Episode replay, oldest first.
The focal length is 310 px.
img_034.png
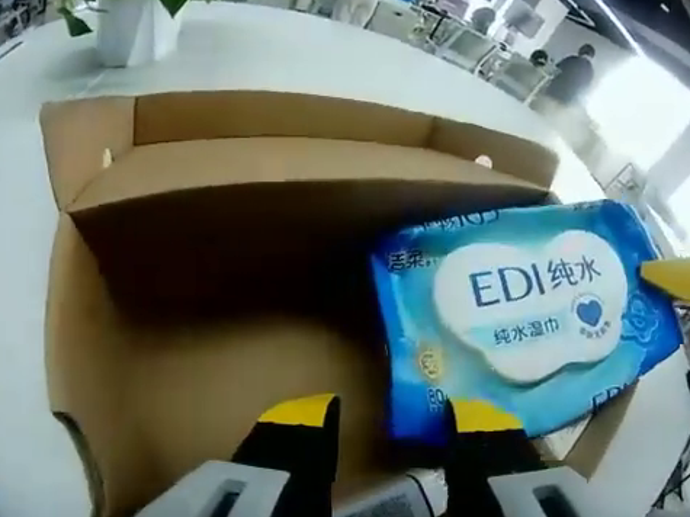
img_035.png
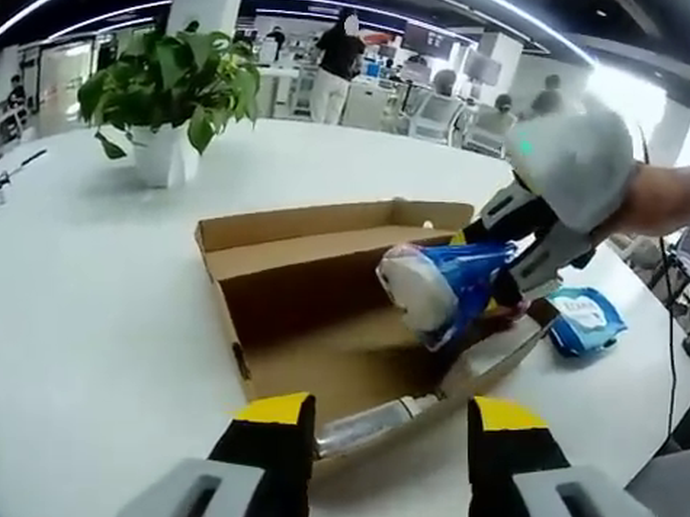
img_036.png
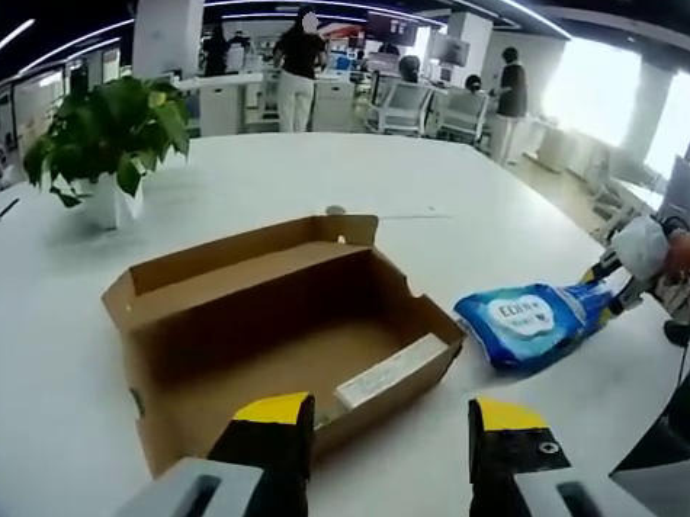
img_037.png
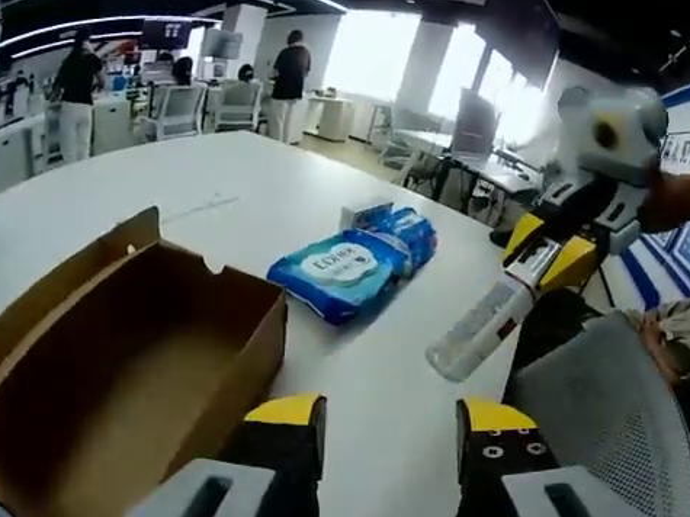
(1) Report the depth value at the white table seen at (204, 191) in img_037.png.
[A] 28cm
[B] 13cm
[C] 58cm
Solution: [C]
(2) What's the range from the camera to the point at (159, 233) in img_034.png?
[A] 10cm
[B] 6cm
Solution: [A]
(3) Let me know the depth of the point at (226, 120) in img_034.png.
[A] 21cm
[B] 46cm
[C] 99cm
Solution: [A]
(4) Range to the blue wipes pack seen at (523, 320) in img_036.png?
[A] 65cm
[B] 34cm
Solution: [B]
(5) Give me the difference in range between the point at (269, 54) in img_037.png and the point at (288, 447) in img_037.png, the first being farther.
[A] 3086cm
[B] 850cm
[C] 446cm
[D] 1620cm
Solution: [C]
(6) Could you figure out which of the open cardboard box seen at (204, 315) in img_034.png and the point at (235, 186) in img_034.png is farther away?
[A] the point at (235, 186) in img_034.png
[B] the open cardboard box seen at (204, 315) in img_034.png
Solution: [B]
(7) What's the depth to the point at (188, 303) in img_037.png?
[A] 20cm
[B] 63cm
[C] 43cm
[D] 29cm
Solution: [D]
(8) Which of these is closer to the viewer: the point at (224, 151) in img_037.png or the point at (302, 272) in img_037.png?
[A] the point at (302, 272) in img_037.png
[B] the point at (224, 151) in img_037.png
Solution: [A]
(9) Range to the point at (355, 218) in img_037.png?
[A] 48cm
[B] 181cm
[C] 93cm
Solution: [A]
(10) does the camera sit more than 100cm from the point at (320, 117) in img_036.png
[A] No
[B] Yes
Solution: [B]
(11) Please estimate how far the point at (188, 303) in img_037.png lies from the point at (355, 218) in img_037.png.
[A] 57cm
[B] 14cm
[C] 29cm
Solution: [C]
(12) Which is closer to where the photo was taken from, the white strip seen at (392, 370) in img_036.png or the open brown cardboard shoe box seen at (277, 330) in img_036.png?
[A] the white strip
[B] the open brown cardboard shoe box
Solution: [A]
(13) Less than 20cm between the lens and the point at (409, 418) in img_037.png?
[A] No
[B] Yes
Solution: [A]
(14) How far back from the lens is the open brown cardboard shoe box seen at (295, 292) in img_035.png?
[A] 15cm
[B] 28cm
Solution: [B]
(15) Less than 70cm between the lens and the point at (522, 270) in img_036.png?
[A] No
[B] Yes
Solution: [B]
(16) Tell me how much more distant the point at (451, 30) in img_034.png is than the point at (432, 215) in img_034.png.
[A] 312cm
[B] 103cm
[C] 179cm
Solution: [C]
